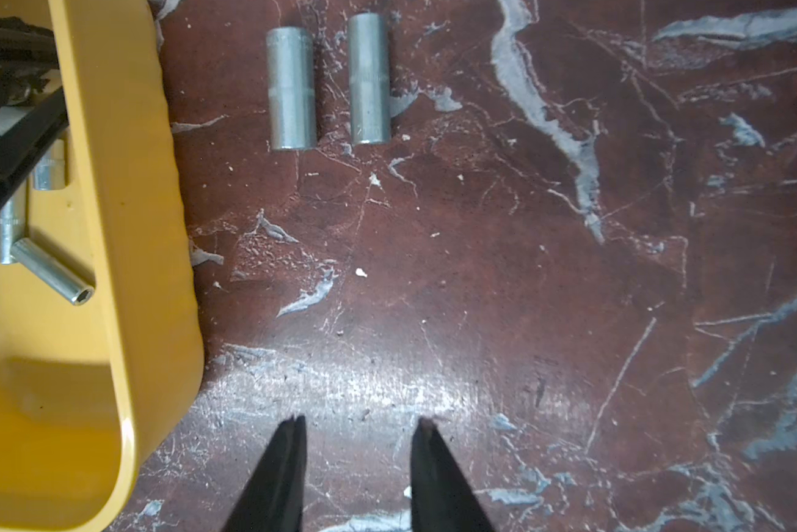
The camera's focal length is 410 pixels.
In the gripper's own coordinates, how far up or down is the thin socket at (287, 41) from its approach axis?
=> Up: 6.8 centimeters.
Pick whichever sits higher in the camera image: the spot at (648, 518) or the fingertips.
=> The fingertips.
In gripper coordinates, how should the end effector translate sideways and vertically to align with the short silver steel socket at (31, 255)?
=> Left: 17.4 centimeters; down: 3.2 centimeters.
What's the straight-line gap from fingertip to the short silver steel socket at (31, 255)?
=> 21.4 centimeters.
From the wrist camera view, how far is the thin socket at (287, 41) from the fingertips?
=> 13.9 centimeters.
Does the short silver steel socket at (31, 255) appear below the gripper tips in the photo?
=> No.
